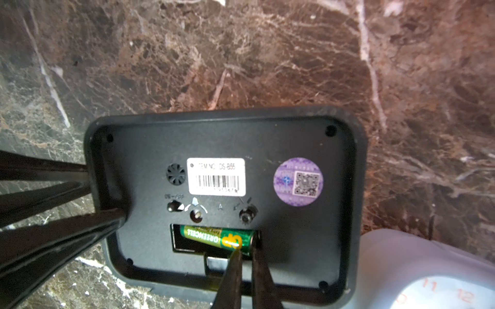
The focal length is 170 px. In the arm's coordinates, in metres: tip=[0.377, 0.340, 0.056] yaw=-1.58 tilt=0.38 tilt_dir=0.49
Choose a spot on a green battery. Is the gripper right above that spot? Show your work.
Green battery: pixel (217, 237)
Going straight down, the gripper lands at: (246, 257)
Offset right in the picture ≈ -0.016 m
Offset up in the picture ≈ 0.009 m
Picture right, in the arm's axes = (cos(yaw), sin(yaw)) = (cos(-1.58), sin(-1.58)) = (-0.009, -1.000)
Picture up, in the arm's axes = (-sin(yaw), cos(yaw)) = (1.000, -0.009)
Move = offset right × picture right + offset up × picture up = -0.016 × (-0.009, -1.000) + 0.009 × (1.000, -0.009) = (0.009, 0.016) m
Target = tip + move = (0.377, 0.340) + (0.009, 0.016) = (0.386, 0.356) m
Length of the move = √(0.009² + 0.016²) = 0.018 m
Lined up (within 0.02 m)? 0.018 < 0.02, so yes
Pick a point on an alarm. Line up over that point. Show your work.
Alarm: pixel (240, 185)
Going straight down, the gripper lands at: (246, 257)
Offset right in the picture ≈ -0.002 m
Offset up in the picture ≈ 0.038 m
Picture right, in the arm's axes = (cos(yaw), sin(yaw)) = (cos(-1.58), sin(-1.58)) = (-0.009, -1.000)
Picture up, in the arm's axes = (-sin(yaw), cos(yaw)) = (1.000, -0.009)
Move = offset right × picture right + offset up × picture up = -0.002 × (-0.009, -1.000) + 0.038 × (1.000, -0.009) = (0.038, 0.002) m
Target = tip + move = (0.377, 0.340) + (0.038, 0.002) = (0.415, 0.342) m
Length of the move = √(0.038² + 0.002²) = 0.038 m
Lined up before moving (within 0.02 m)? 0.038 ≥ 0.02, so no
